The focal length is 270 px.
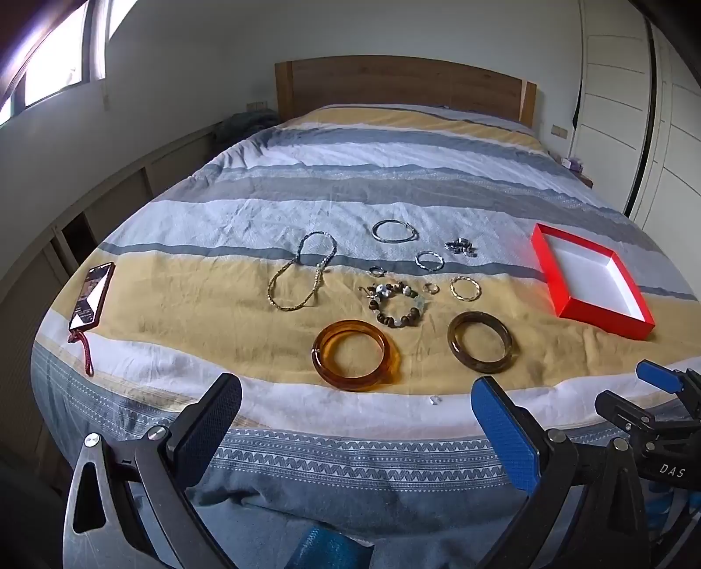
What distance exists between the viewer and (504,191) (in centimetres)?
56.7

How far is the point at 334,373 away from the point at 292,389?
0.040 meters

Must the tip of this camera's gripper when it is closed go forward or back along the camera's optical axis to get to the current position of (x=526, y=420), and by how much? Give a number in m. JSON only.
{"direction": "back", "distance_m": 0.061}

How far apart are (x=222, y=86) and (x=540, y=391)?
231.5cm

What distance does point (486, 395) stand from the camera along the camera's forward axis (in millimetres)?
91

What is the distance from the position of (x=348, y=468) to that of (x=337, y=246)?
0.976ft

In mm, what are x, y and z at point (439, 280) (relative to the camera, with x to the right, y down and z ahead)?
(106, -23, 335)

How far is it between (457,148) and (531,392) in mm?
998

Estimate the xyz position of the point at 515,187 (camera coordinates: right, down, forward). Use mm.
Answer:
(439, -307, 608)

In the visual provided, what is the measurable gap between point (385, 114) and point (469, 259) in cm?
127.8

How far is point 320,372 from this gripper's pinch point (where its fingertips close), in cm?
11.7

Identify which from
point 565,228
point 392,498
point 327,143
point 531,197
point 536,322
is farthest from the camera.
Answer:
point 327,143

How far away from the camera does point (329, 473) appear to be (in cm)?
15.0

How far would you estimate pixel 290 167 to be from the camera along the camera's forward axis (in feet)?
2.217

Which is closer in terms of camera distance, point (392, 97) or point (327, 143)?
point (327, 143)

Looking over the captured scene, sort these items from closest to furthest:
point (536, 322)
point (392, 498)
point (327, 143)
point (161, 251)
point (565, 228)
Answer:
point (392, 498)
point (536, 322)
point (161, 251)
point (565, 228)
point (327, 143)

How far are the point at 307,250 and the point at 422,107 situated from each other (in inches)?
57.34

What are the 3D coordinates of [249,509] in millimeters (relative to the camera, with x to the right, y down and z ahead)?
(-74, 147, 134)

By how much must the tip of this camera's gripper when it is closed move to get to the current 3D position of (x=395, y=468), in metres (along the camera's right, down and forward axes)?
(0.027, 0.081, 0.026)

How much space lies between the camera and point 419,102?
55.89 inches

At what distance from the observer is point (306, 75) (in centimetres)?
134.5

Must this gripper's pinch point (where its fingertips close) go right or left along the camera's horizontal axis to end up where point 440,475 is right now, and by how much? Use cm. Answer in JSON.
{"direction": "right", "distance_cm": 5.8}

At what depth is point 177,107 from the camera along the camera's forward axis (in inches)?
40.40

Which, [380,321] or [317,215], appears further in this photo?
[317,215]

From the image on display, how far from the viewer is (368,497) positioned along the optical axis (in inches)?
5.49

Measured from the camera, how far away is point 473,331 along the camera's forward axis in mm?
267

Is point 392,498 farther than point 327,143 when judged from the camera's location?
No
